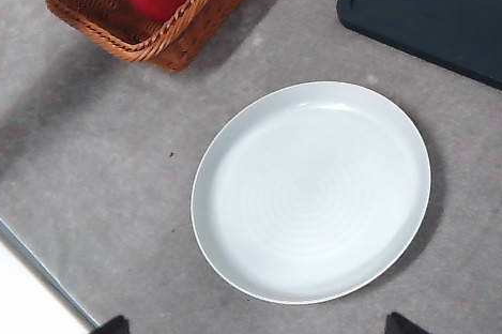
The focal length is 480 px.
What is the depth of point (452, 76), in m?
0.380
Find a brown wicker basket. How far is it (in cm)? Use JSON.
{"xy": [104, 5], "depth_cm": 53.7}
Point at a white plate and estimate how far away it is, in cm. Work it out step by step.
Location: (310, 191)
Opposite edges: (200, 248), (421, 137)
Apparent size = √((421 − 200)² + (248 − 137)²) = 247 px
Actual size ≈ 18.5 cm
Distance = focal length × actual size ÷ apparent size = 480 × 18.5 ÷ 247 = 36.0 cm
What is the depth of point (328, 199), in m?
0.372
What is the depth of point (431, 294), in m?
0.324
